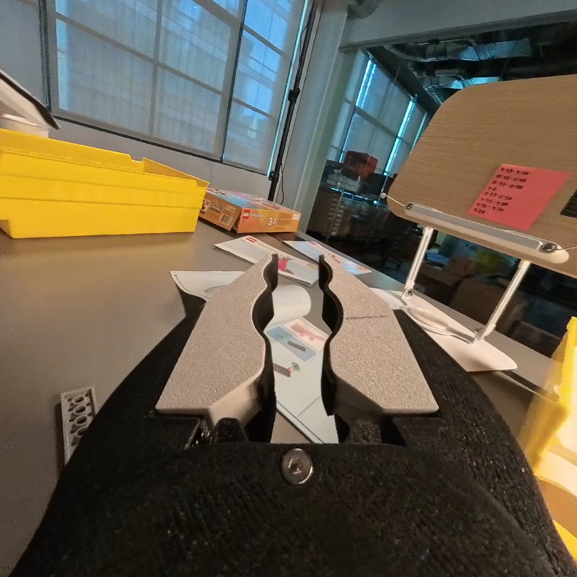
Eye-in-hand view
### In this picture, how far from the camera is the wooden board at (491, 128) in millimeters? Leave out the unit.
376

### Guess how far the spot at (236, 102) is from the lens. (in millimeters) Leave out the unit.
3070

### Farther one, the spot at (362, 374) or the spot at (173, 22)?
spot at (173, 22)

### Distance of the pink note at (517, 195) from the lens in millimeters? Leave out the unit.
332

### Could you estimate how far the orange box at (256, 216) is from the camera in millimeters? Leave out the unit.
639

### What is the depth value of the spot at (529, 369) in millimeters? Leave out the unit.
379

